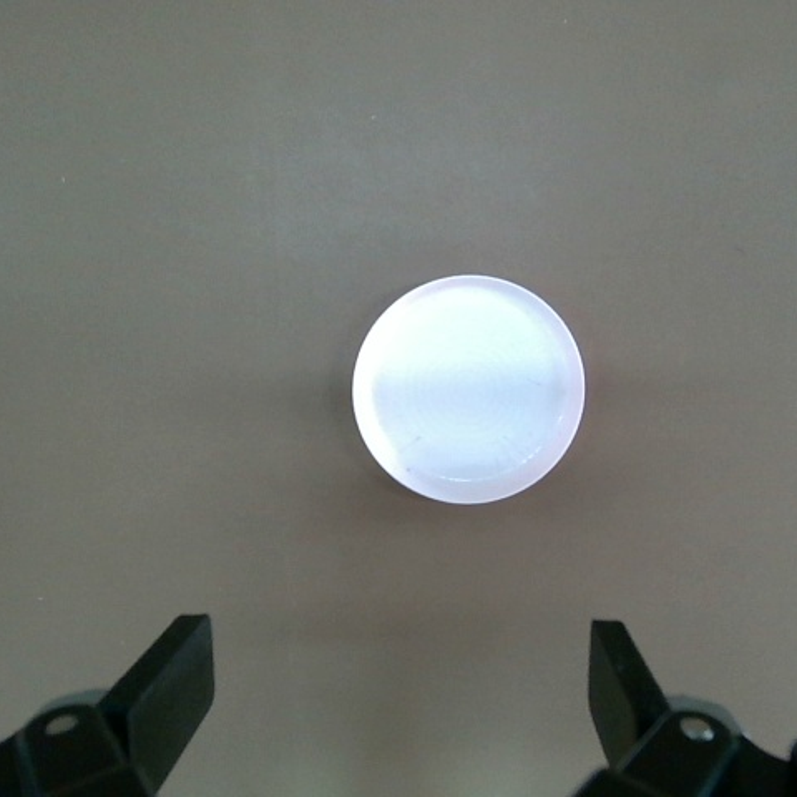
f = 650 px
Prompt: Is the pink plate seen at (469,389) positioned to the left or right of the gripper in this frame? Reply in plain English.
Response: Right, judging by the image.

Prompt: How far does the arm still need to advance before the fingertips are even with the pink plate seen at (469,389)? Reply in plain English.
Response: Estimated 36.9 cm.

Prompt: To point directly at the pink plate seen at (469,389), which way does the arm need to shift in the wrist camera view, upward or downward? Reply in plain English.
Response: In the picture, up.

